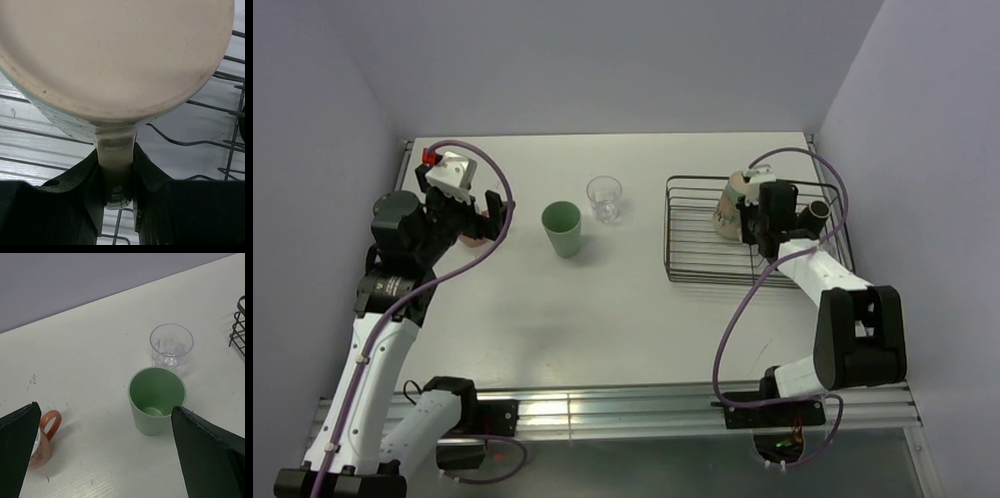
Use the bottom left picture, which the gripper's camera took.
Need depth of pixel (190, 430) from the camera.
11.7 cm
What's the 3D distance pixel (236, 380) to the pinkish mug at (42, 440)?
40.4 cm
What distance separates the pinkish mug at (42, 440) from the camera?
36.4 cm
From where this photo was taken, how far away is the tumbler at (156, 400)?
44.7 cm
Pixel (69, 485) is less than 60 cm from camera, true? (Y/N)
Y
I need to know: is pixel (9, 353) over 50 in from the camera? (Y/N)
N
